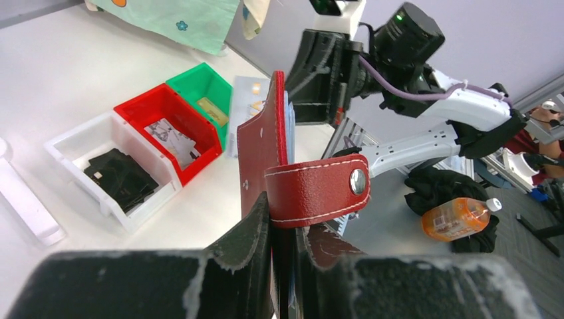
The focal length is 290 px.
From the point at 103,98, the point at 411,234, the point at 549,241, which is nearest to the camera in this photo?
the point at 103,98

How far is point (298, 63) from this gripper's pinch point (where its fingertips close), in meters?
0.220

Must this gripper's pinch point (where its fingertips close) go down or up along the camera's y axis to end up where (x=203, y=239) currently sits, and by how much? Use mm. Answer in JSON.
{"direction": "down", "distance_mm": 130}

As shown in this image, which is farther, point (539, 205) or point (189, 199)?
point (539, 205)

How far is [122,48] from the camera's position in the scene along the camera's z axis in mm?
672

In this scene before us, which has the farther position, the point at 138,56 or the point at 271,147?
the point at 138,56

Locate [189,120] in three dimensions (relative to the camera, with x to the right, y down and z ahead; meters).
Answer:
(-0.201, -0.083, 0.597)

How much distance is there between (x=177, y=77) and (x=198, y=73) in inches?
2.20

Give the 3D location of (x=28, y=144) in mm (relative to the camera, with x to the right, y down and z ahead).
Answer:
(-438, -27, 483)

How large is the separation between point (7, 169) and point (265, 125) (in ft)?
1.685

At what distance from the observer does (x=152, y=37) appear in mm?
734

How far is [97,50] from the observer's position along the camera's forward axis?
63.8 centimetres

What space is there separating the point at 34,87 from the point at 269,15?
22.97 inches

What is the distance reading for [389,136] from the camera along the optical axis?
36.33 inches

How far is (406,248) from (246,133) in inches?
29.34

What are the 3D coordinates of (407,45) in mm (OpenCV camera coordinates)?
(140, -134, 332)

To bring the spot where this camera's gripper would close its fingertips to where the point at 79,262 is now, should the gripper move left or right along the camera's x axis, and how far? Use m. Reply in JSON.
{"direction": "left", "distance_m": 0.023}

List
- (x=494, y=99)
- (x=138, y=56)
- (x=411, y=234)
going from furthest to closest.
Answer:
(x=411, y=234)
(x=138, y=56)
(x=494, y=99)

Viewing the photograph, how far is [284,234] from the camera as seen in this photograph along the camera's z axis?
0.106 meters

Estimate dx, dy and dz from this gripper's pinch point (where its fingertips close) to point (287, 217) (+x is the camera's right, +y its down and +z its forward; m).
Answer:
(0.002, 0.001, -0.051)

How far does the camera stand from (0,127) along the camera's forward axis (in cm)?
47.7

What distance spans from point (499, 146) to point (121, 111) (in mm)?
693

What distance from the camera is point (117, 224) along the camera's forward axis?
485mm

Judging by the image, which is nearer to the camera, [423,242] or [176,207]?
[176,207]

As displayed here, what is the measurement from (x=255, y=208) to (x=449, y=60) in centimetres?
77.0

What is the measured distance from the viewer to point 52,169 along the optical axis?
1.575 feet

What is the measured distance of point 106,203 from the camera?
0.426m
